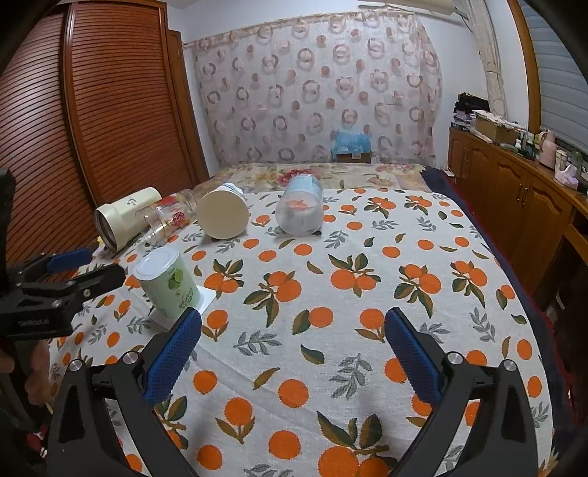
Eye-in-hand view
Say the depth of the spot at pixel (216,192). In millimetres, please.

Estimated at 273 mm.

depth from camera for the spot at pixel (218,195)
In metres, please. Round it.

Looks like 0.28 m.

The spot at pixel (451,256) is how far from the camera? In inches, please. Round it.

About 8 in.

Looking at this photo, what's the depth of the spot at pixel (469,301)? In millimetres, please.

It's roughly 163 mm from the lens.

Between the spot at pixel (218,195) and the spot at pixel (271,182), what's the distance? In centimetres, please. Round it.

Close to 100 cm.

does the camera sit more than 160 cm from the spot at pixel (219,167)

yes

